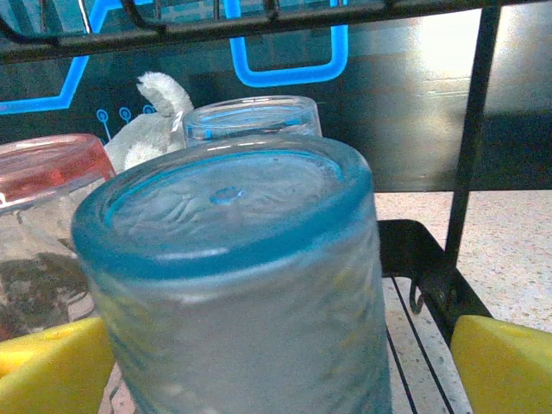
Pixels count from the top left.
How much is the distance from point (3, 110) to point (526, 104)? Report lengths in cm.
68.6

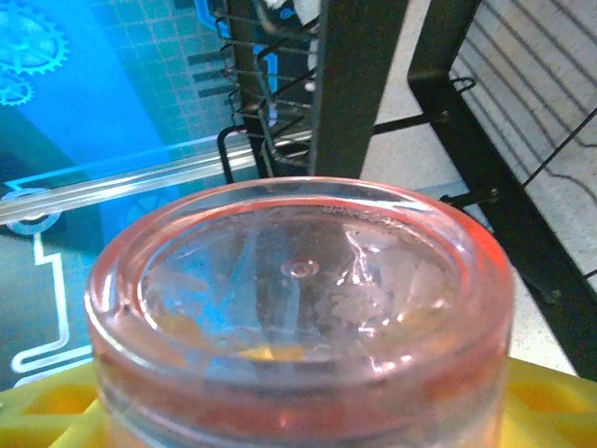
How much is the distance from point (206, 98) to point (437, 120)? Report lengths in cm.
50.3

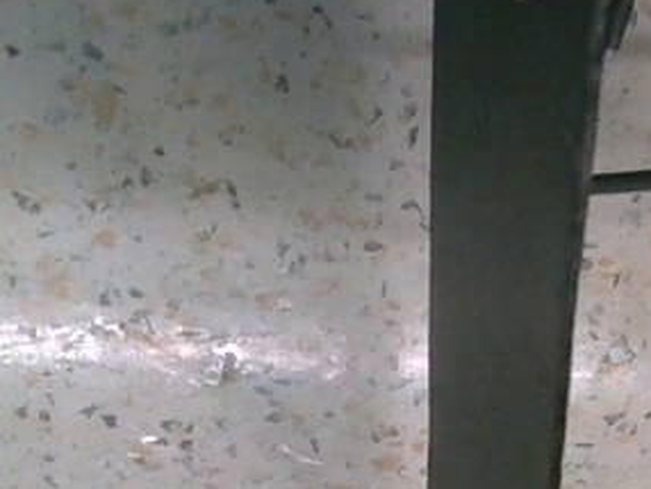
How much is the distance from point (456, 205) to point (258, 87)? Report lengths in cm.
5.0

